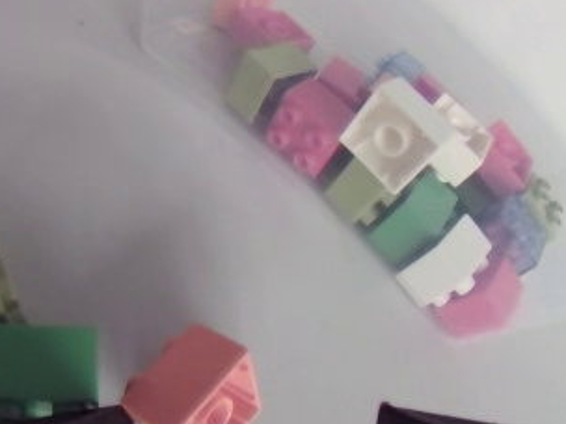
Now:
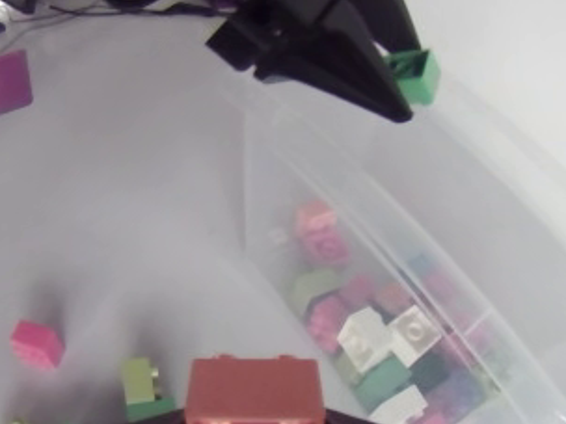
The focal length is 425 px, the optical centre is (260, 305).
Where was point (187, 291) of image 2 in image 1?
[42, 101]
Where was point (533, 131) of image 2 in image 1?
out of view
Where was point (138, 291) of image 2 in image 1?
out of view
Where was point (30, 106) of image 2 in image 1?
out of view
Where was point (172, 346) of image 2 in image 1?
[21, 195]
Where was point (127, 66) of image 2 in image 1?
out of view
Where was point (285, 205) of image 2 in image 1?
out of view
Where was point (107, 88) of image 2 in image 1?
out of view
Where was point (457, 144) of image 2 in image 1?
out of view
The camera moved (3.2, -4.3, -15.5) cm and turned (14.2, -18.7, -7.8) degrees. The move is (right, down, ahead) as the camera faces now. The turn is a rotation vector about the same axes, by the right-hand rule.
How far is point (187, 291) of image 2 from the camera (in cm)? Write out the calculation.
Match in image 1: (42, 101)
Lens distortion: too large to triangulate
Estimated depth ≈ 34.8 cm
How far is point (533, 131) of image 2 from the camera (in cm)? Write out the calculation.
Match in image 1: out of view, so can't triangulate
Estimated depth ≈ 45.8 cm
